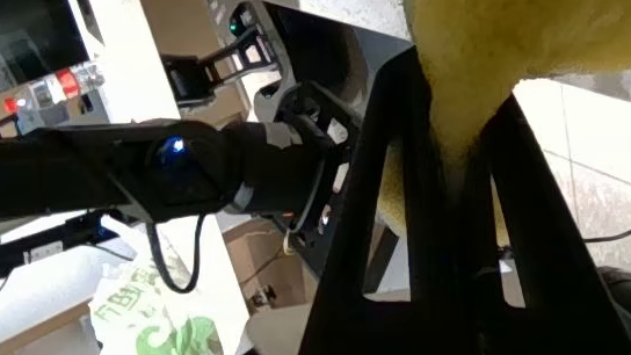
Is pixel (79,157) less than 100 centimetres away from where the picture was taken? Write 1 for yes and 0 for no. 1
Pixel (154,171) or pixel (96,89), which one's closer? pixel (154,171)
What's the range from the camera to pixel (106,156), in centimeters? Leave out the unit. 60
